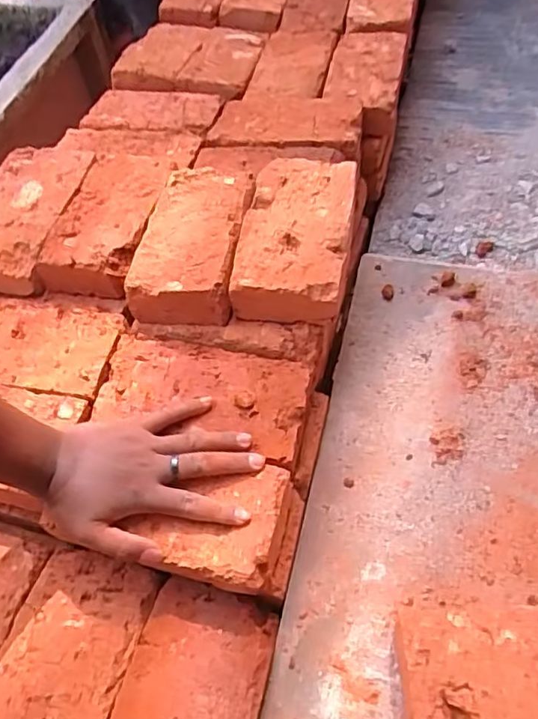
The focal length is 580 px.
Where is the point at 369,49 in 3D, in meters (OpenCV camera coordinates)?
(0.147, -0.456, 0.862)

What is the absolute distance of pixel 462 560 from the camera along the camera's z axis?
1.679ft

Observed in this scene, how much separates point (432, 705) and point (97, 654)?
0.858 ft

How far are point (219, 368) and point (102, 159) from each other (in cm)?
31.6

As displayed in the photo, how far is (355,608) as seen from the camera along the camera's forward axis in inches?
19.55

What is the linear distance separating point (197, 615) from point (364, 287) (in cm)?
41.9

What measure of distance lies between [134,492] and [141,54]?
0.672 meters

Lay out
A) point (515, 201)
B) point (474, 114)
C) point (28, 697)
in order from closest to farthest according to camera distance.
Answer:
point (28, 697)
point (515, 201)
point (474, 114)

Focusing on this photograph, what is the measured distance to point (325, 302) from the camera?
0.536 meters

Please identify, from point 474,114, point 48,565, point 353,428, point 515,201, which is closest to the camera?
point 48,565

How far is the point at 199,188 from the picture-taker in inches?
24.97

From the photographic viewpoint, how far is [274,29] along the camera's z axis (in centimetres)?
91.8

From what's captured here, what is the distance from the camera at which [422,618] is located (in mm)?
440

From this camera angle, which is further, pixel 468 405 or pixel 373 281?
pixel 373 281

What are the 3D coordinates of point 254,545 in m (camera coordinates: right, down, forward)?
(-0.012, 0.149, 0.457)

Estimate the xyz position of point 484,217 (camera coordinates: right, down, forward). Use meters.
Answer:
(0.309, -0.203, 0.842)

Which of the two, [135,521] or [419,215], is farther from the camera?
[419,215]

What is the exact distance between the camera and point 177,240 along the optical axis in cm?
58.7

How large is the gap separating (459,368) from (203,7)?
0.710m

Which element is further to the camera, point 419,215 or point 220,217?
point 419,215

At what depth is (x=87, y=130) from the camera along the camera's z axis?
0.768 metres

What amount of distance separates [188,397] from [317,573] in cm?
19.8

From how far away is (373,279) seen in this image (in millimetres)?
711
